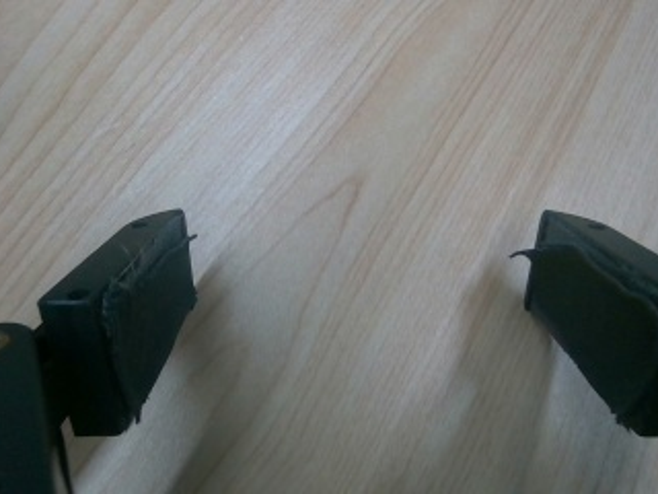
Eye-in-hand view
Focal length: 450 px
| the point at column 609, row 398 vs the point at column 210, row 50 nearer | The point at column 609, row 398 |
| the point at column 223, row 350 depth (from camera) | 10.1 cm |
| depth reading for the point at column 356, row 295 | 10.6 cm |
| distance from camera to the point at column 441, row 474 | 9.3 cm |
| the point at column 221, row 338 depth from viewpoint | 10.2 cm |
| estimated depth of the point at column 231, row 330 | 10.3 cm |
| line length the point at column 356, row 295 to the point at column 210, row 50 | 8.6 cm |
